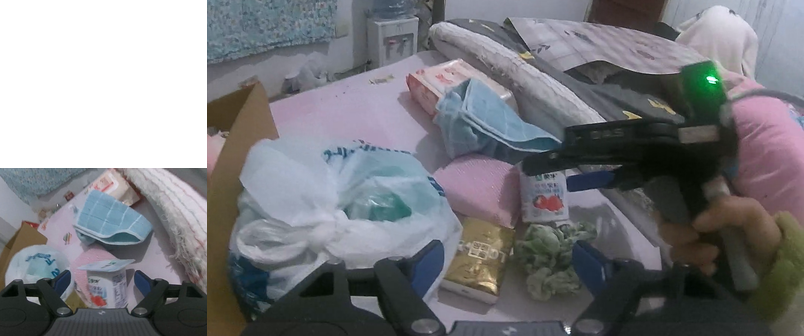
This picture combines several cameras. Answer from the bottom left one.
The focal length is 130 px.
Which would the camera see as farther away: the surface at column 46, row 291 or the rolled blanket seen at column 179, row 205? The rolled blanket seen at column 179, row 205.
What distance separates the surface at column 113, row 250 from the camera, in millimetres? Around 246 mm.
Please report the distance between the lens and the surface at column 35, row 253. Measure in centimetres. Around 28.1 cm.
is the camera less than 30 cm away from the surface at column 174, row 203 Yes.
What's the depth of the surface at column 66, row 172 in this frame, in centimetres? Around 155.4 cm.
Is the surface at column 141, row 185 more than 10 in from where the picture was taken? No.
